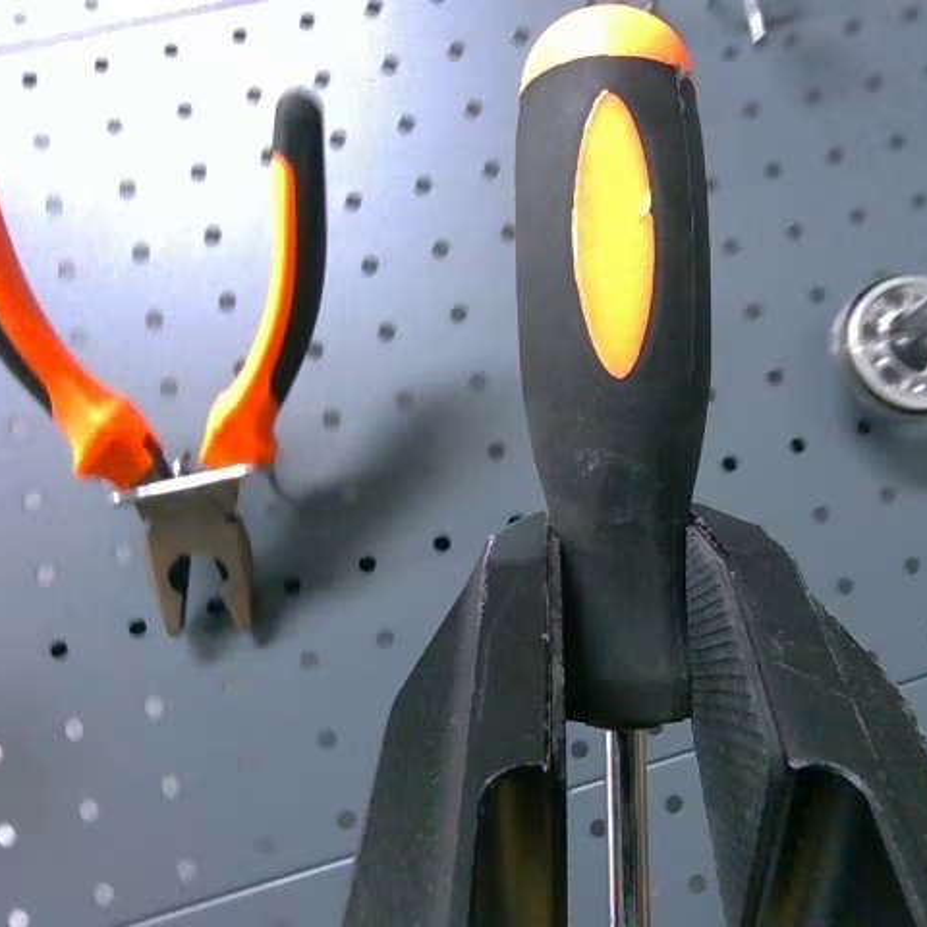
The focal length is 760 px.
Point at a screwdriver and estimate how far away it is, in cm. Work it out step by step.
Position in the image: (607, 348)
Endpoints: (537, 467), (698, 464)
Span in the image = sqrt((698 - 537)^2 + (467 - 464)^2) = 161 px
Real span: about 1.9 cm
Depth = focal length * real span / span in the image = 760 * 1.9 / 161 = 9.0 cm
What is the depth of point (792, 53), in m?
0.283
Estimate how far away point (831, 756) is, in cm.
6.0
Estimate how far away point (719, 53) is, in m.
0.282
